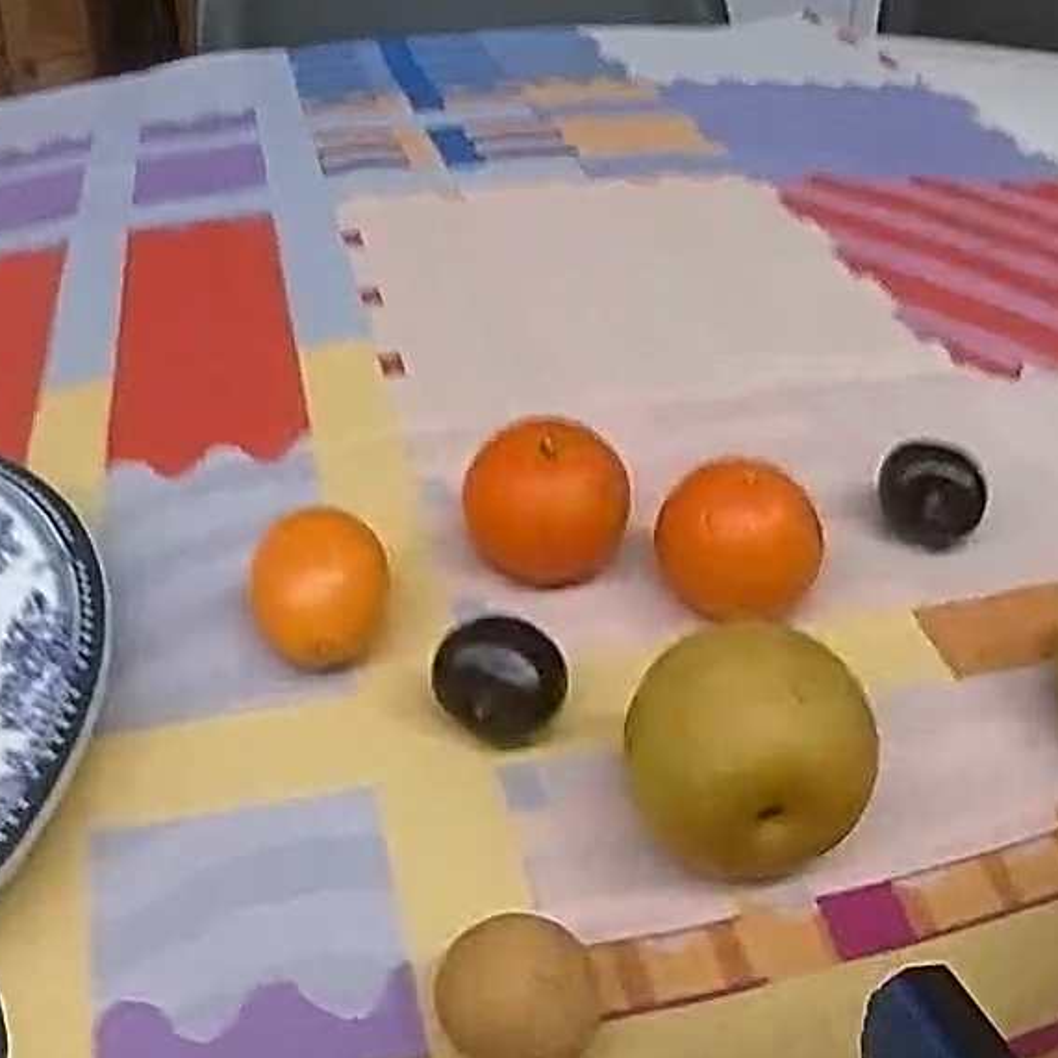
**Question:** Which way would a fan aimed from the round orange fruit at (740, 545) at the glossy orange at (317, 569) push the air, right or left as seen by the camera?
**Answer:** left

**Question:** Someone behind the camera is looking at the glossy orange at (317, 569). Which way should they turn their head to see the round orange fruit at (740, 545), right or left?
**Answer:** right

